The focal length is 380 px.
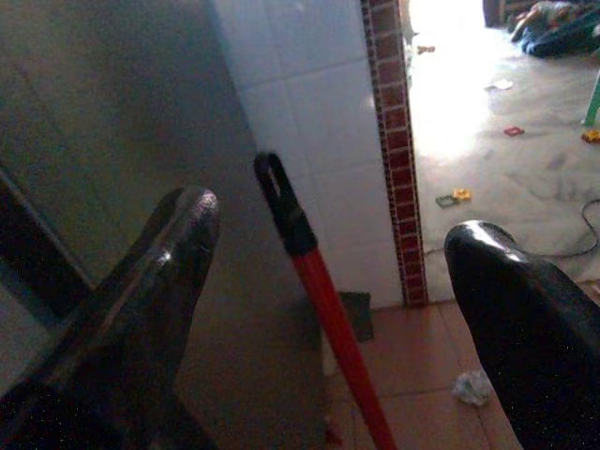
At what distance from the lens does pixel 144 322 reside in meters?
0.064

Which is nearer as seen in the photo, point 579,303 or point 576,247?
point 579,303

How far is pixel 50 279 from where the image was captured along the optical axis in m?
0.243

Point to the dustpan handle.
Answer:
(324, 308)

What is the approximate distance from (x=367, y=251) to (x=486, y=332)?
934 millimetres

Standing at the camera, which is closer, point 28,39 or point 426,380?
point 28,39

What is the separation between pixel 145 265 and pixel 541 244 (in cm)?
133.7

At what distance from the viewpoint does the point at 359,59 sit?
0.758 m

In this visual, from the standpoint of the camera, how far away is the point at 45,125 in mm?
244

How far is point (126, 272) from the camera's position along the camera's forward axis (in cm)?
6.7

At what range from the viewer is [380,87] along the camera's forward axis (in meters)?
0.782

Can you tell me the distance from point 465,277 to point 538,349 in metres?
0.027

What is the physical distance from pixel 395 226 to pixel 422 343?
0.317 meters

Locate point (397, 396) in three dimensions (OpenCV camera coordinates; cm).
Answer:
(22.3, 40.5, 89.4)

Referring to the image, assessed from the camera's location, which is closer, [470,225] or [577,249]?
[470,225]

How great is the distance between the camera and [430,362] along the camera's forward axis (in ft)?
3.088

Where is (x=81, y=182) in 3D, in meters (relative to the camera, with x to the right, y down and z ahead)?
(-0.151, -0.028, 0.262)

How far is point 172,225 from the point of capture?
0.081 m
